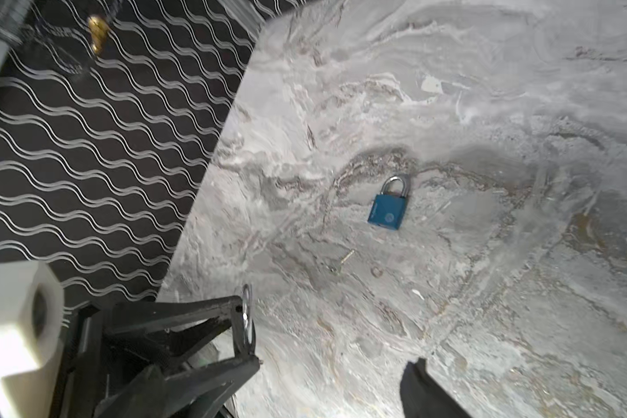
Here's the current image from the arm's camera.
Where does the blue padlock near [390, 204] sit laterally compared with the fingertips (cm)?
About 13.2 cm right.
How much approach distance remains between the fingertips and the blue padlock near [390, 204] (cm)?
Looks like 25.0 cm.
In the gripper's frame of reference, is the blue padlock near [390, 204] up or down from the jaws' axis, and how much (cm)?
You'd move 5.6 cm down.
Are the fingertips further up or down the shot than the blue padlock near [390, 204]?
The fingertips are further down in the shot.
